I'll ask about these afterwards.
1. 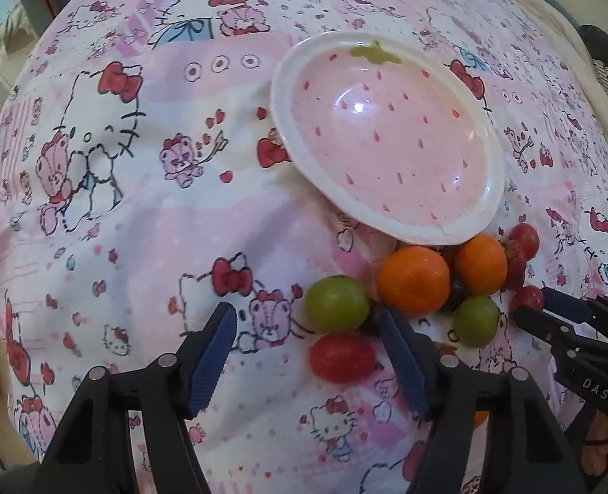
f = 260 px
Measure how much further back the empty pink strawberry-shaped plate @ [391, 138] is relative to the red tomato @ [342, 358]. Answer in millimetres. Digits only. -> 61
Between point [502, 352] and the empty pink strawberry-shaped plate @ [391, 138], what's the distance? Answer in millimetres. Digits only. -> 189
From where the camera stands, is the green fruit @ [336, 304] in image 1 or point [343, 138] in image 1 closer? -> green fruit @ [336, 304] in image 1
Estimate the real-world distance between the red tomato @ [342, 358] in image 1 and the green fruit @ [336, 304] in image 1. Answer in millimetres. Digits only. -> 28
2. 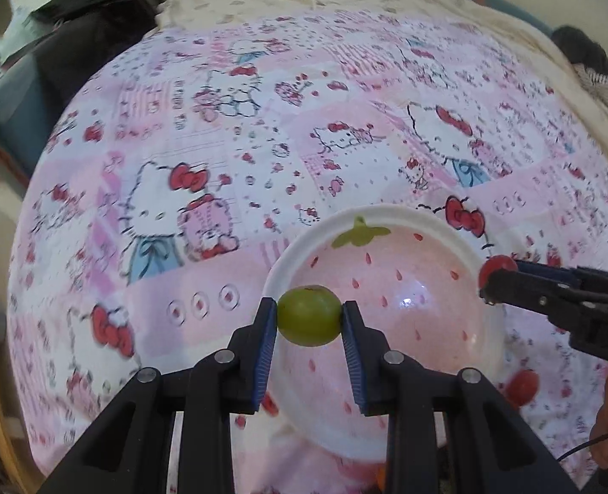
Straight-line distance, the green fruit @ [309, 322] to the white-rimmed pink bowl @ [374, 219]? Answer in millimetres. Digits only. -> 127
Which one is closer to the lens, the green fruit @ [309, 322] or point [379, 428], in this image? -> green fruit @ [309, 322]
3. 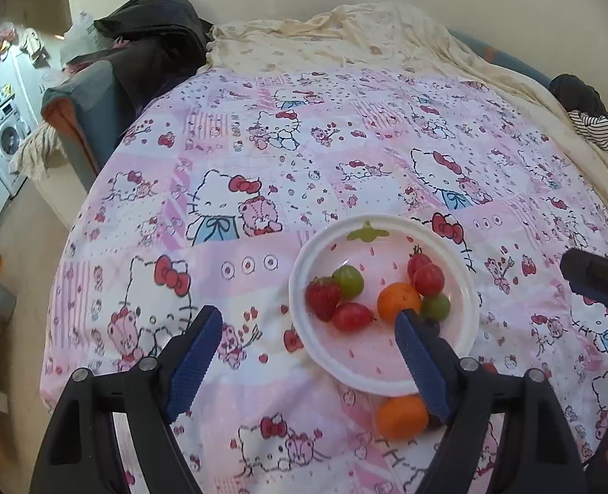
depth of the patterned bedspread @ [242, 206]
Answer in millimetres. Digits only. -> 295
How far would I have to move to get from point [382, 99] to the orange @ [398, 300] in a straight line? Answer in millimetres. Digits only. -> 476
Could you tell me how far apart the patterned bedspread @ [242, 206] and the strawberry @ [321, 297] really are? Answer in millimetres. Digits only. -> 142
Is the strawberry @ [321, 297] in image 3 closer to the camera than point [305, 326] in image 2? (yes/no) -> no
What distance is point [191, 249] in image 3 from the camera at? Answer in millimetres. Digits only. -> 256
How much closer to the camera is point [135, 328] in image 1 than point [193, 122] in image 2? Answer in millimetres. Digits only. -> 145
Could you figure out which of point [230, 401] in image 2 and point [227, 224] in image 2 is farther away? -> point [227, 224] in image 2
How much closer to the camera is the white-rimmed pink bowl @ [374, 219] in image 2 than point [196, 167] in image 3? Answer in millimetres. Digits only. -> 128
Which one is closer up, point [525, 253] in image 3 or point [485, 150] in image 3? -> point [525, 253] in image 3
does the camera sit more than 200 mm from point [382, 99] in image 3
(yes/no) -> yes
